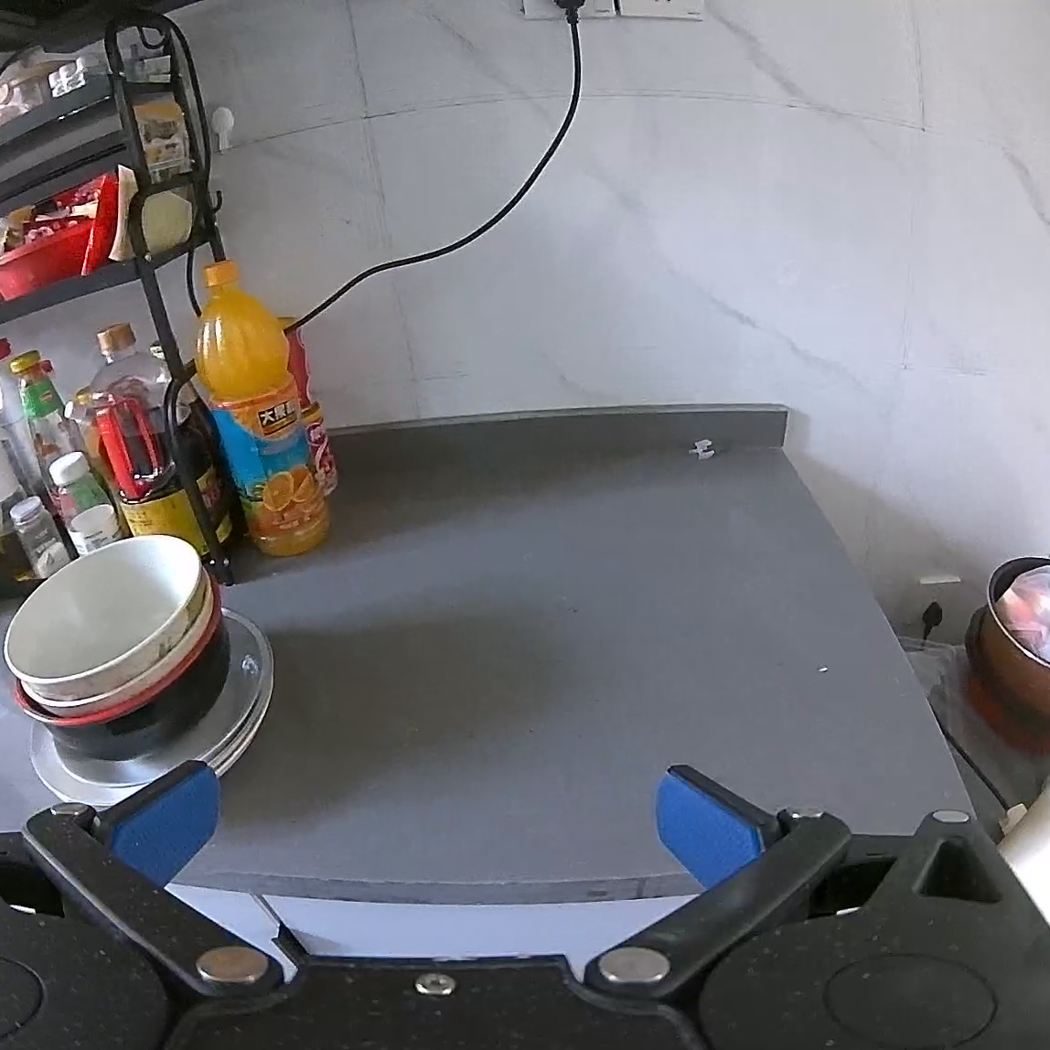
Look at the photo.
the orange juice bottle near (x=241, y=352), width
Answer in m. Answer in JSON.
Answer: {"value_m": 0.077}
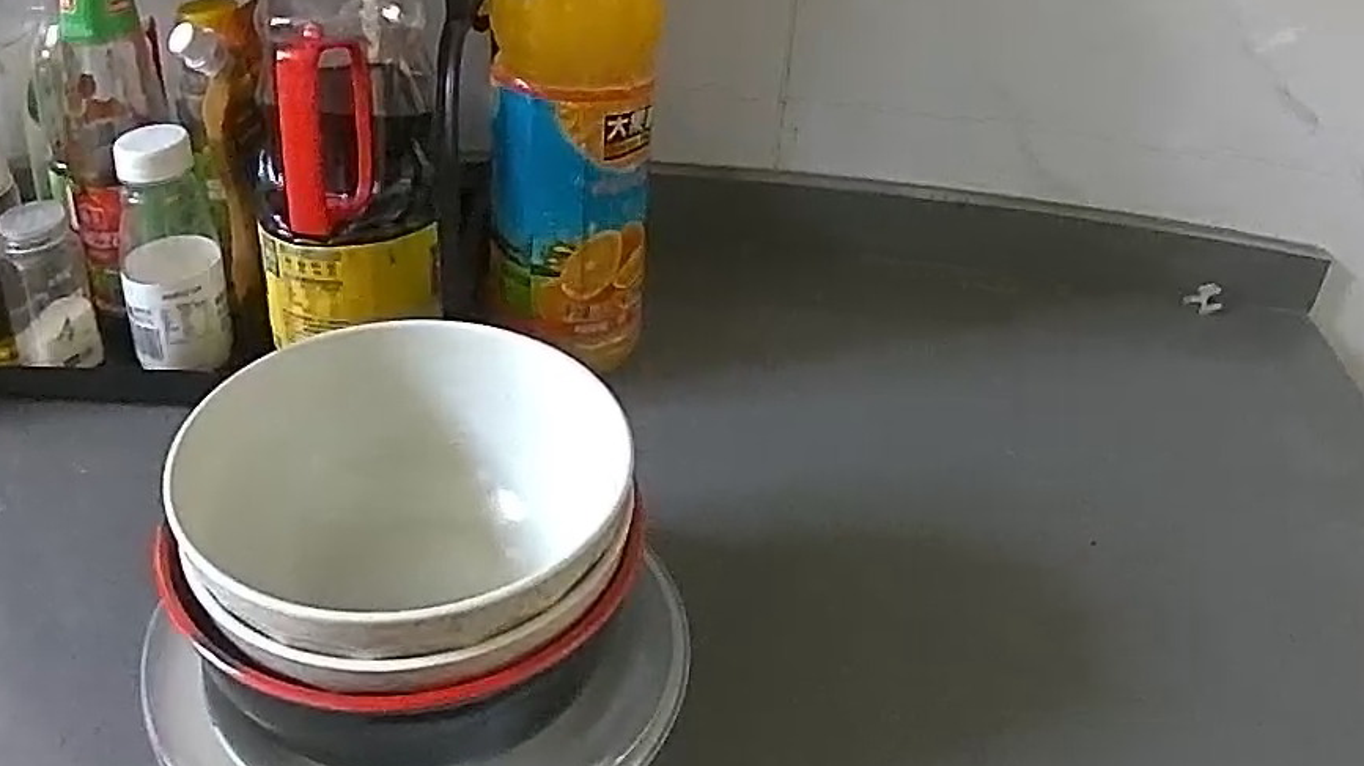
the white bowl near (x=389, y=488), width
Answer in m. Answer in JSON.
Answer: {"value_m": 0.158}
